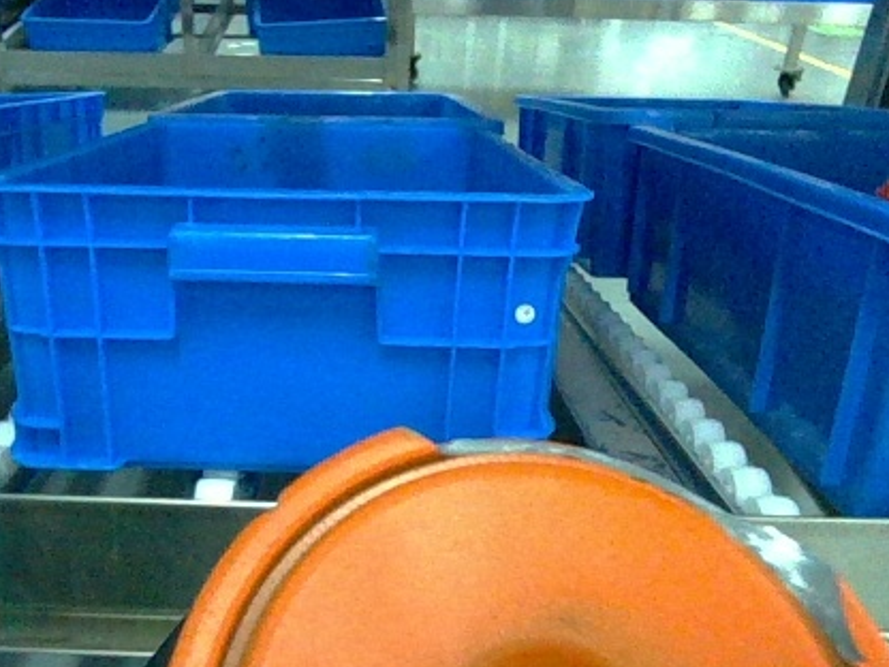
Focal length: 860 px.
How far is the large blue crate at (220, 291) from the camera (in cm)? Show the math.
Actual size ≈ 29.5 cm
Edge pixels: (2, 290), (559, 295)
Size in the image = sqrt((559 - 2)^2 + (295 - 290)^2) = 557 px
Distance = focal length * actual size / size in the image = 860 * 29.5 / 557 = 45.5 cm
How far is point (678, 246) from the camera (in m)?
0.72
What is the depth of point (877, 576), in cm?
44.4
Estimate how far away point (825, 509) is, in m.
0.49
